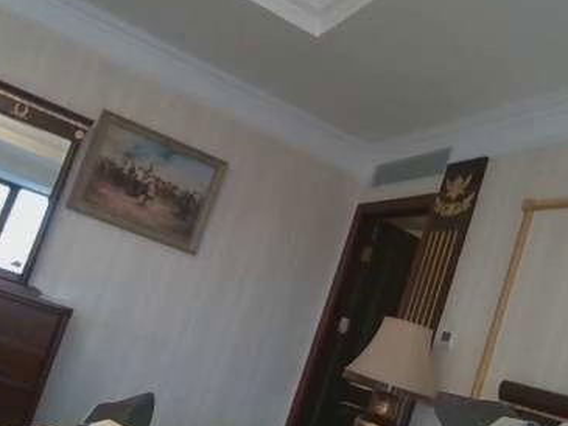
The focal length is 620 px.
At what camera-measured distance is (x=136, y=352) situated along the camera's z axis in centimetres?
351.4

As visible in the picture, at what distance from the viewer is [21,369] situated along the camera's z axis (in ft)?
9.282

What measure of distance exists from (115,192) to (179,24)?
993mm

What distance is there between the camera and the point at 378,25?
279.8cm

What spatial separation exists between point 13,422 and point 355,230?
7.666ft

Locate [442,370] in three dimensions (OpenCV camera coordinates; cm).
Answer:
(73.2, 73.1, 280.5)

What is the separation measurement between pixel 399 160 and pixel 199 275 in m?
1.438

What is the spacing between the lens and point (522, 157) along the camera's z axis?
2939mm

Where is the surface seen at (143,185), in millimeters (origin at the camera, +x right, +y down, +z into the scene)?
(-821, -156, 3595)

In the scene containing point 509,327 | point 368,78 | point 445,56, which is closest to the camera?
point 509,327

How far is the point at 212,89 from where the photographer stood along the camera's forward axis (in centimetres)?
378.2

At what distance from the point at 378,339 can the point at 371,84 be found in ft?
4.600

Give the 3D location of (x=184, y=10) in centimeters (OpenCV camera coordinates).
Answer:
(-50.6, -102.3, 318.1)

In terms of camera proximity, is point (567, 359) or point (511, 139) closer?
point (567, 359)

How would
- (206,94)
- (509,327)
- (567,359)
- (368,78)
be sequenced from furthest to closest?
(206,94)
(368,78)
(509,327)
(567,359)

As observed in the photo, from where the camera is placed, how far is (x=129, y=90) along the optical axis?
3602 mm

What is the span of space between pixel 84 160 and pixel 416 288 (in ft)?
6.430

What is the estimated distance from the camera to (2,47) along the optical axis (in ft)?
10.930

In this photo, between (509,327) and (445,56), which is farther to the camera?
(445,56)

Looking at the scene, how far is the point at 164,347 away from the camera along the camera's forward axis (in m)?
3.585

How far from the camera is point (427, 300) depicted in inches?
122.18

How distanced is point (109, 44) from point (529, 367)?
9.072 feet

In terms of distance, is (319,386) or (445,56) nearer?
(445,56)
